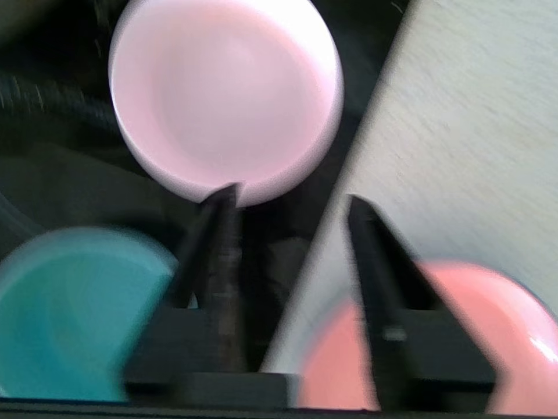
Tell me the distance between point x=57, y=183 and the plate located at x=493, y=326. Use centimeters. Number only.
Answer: 32.9
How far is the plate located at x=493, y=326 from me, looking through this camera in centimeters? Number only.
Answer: 29.0
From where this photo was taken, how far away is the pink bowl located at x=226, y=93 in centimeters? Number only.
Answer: 23.1
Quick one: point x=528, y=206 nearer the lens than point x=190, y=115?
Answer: No.
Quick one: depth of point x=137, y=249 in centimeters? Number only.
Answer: 23.6
